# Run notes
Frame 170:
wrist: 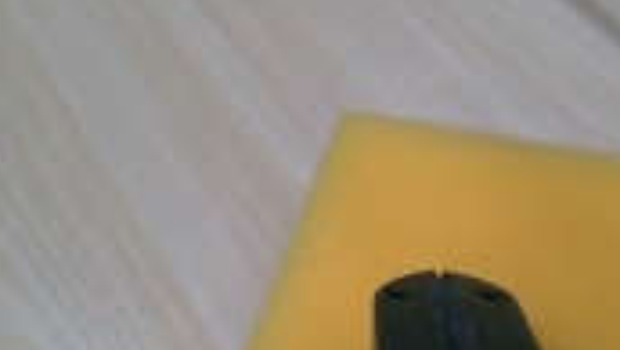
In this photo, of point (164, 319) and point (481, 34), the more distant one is point (481, 34).
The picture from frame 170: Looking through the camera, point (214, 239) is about 168 millimetres away.
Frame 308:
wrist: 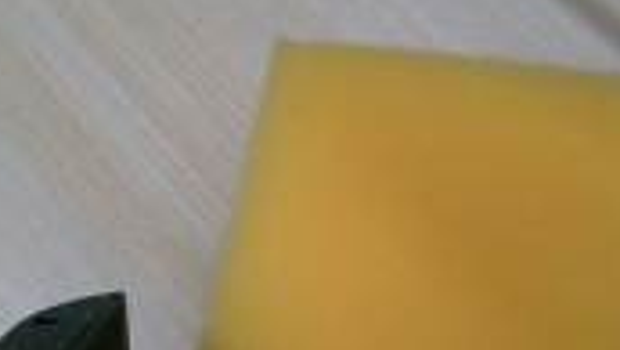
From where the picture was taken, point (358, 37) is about 152 millimetres away.
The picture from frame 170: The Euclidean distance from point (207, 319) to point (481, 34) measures 92 millimetres.
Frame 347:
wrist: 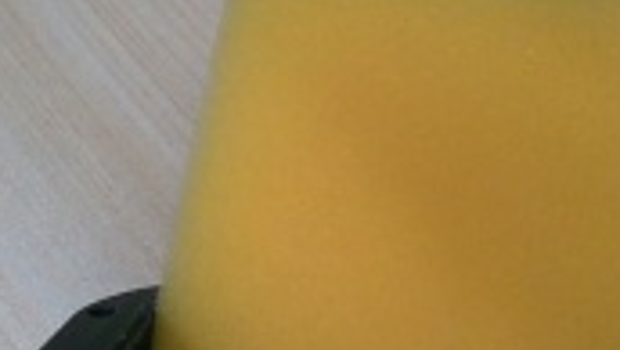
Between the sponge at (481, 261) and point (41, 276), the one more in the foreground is the sponge at (481, 261).
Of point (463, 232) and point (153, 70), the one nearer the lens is point (463, 232).
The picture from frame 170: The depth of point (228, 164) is 179 millimetres.
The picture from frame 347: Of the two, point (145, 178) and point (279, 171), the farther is point (145, 178).
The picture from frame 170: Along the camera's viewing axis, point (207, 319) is 157 millimetres out.
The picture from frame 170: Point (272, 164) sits 177 millimetres from the camera.
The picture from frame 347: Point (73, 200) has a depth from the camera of 139 millimetres.
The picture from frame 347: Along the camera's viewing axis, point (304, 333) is 86 millimetres out.
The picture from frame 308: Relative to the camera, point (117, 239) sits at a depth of 143 millimetres.
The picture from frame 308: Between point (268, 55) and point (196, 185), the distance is 29 millimetres.
